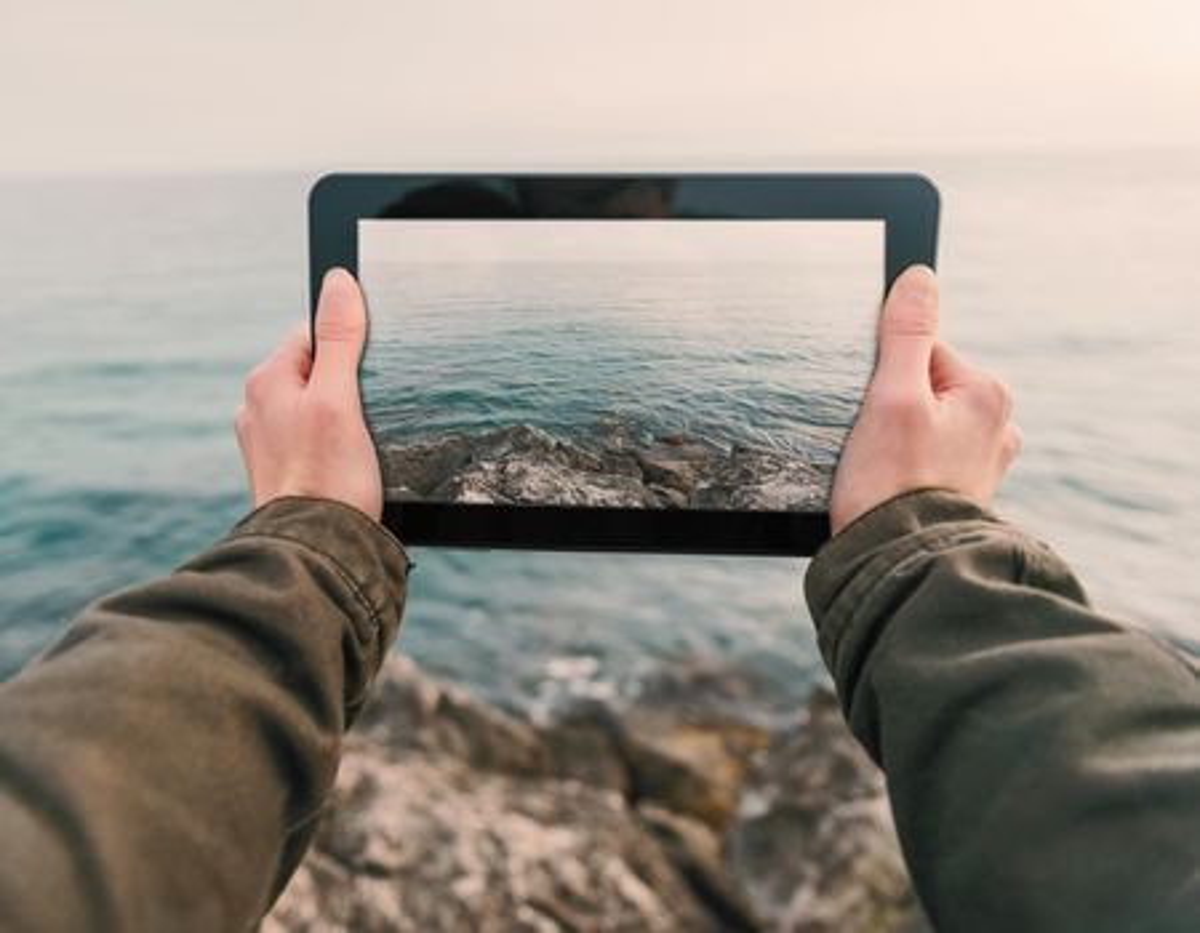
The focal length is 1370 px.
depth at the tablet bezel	45.0 centimetres
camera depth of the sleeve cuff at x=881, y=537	37.7 centimetres
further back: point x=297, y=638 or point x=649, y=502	point x=649, y=502
